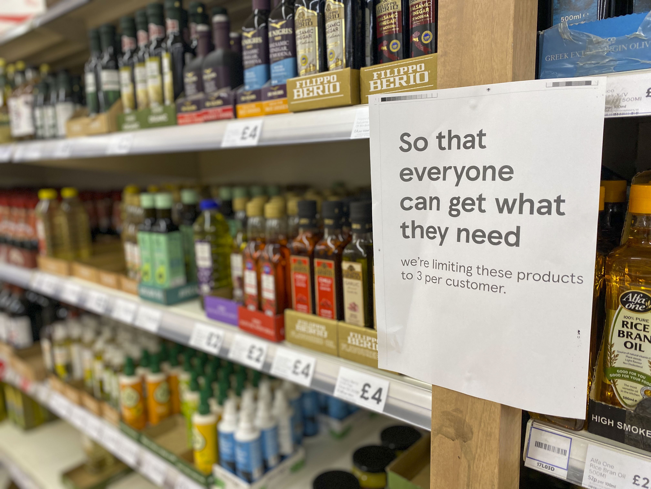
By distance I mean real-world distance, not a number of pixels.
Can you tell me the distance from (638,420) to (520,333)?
9.7 inches

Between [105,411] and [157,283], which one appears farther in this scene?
[105,411]

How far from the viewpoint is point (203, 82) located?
121cm

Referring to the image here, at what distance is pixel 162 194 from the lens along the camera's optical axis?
140 cm

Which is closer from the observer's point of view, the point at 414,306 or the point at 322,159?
the point at 414,306

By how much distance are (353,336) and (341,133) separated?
41 centimetres

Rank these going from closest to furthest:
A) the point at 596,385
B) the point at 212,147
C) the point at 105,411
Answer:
1. the point at 596,385
2. the point at 212,147
3. the point at 105,411

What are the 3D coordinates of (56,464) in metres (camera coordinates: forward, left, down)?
(2.06, 1.30, 1.06)

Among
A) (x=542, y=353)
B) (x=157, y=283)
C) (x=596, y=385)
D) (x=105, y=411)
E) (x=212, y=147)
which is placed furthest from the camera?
(x=105, y=411)

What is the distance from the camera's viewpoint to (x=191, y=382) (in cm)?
144

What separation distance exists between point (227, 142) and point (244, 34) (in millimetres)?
288

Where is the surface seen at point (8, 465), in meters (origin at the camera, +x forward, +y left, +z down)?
(2.15, 1.60, 1.11)

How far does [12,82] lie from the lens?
2.29 meters

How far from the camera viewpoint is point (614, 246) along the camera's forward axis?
0.69 meters

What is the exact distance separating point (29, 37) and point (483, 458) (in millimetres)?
2689

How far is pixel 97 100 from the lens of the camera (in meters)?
1.55

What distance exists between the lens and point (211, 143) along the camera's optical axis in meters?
1.06

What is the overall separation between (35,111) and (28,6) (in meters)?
1.08

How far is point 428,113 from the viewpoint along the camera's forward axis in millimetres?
577

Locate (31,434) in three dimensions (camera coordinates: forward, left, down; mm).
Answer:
(2336, 1609, 1038)

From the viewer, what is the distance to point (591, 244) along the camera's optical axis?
493 millimetres

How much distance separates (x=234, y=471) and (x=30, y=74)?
2153mm
